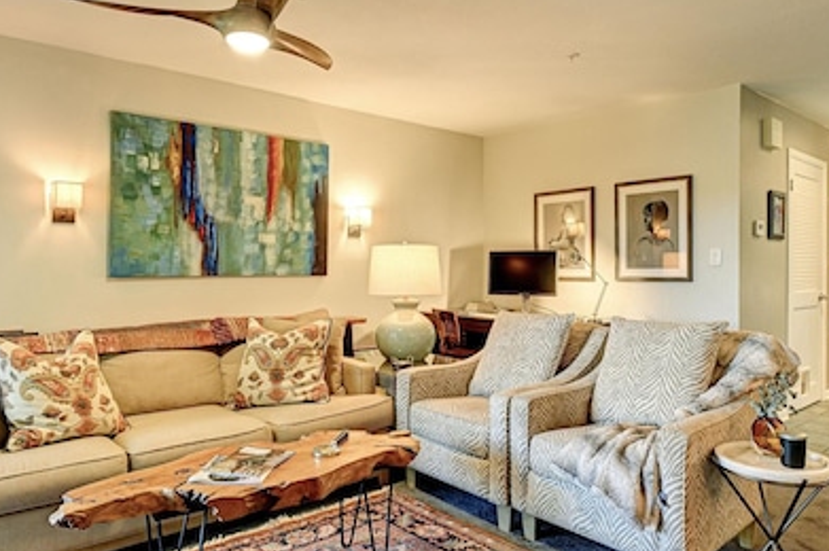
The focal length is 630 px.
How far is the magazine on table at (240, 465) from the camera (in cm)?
223.8
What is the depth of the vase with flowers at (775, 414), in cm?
223.0
